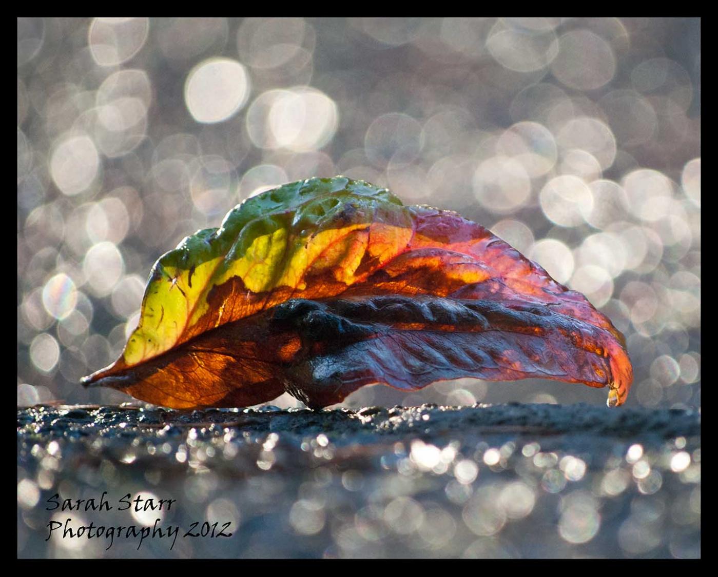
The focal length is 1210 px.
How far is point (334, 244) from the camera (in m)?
0.160
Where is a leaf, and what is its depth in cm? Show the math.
Position in the image: (354, 305)
Edges: (143, 305), (621, 336)
Size in pixels = √((621 − 143)² + (336 − 305)²) = 479 px
Physical size ≈ 6.3 cm
Depth = focal length × physical size / size in pixels = 1210 × 6.3 / 479 = 15.9 cm
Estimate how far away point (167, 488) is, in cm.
13.1
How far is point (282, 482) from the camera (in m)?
0.131
